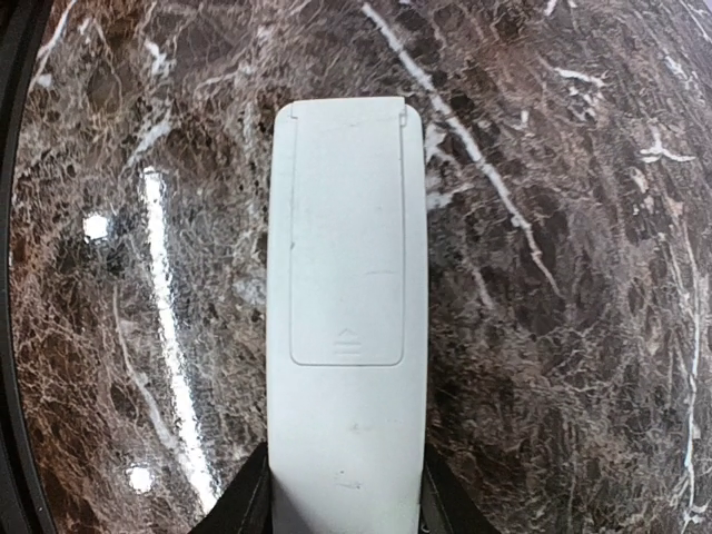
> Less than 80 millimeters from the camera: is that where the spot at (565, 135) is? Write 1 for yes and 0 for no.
0
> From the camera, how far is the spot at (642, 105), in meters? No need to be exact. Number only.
0.18
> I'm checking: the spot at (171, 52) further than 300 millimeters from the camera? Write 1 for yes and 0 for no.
0
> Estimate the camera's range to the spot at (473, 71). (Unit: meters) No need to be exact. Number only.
0.17
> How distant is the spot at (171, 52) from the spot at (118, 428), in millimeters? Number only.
174
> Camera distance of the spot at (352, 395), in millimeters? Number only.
78
